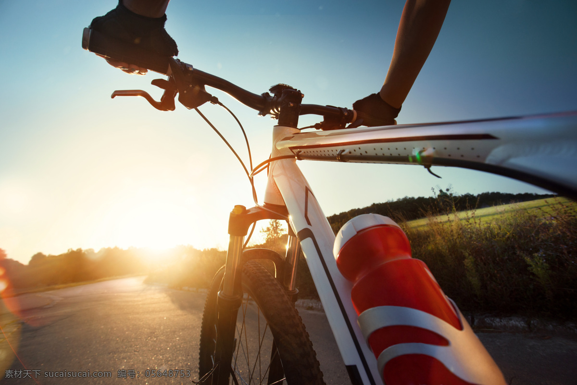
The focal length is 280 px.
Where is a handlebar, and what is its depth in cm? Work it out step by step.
Position in the image: (199, 78)
Endpoints: (81, 46), (358, 124)
Apparent size = √((358 - 81)² + (124 - 46)²) = 288 px
Actual size ≈ 47.1 cm
Depth = focal length × actual size / apparent size = 280 × 47.1 / 288 = 45.8 cm
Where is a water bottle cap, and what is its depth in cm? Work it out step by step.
Position in the image: (358, 227)
Endpoints: (334, 240), (387, 216)
Apparent size = √((387 - 334)² + (240 - 216)²) = 58 px
Actual size ≈ 5.8 cm
Depth = focal length × actual size / apparent size = 280 × 5.8 / 58 = 28.0 cm
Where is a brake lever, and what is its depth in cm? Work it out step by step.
Position in the image: (154, 103)
Endpoints: (112, 93), (175, 95)
Apparent size = √((175 - 112)² + (95 - 93)²) = 63 px
Actual size ≈ 10.7 cm
Depth = focal length × actual size / apparent size = 280 × 10.7 / 63 = 47.6 cm
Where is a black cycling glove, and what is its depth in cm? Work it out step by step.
Position in the image: (375, 110)
Endpoints: (352, 104), (395, 117)
Apparent size = √((395 - 352)² + (117 - 104)²) = 45 px
Actual size ≈ 7.5 cm
Depth = focal length × actual size / apparent size = 280 × 7.5 / 45 = 46.7 cm
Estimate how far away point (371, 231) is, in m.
0.266
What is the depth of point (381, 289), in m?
0.246
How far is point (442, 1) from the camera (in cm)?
34.2
